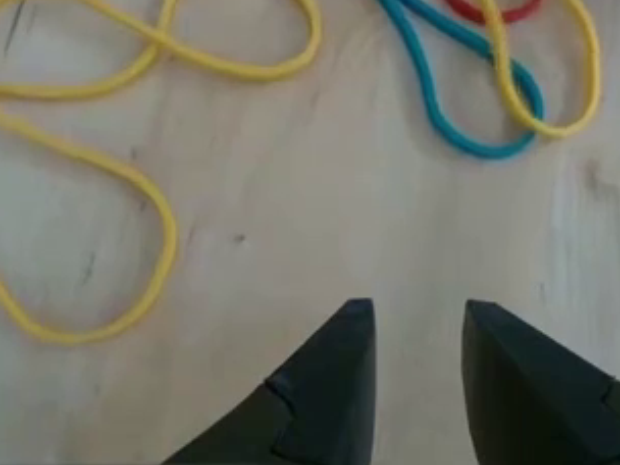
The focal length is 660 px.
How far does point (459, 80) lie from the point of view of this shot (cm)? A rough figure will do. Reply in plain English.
The depth at point (459, 80) is 15 cm.

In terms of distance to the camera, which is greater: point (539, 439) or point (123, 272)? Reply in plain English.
Of point (539, 439) and point (123, 272), the one with the larger depth is point (123, 272).

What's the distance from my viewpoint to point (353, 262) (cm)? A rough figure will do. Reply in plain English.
The distance from the camera to point (353, 262) comes out to 14 cm.

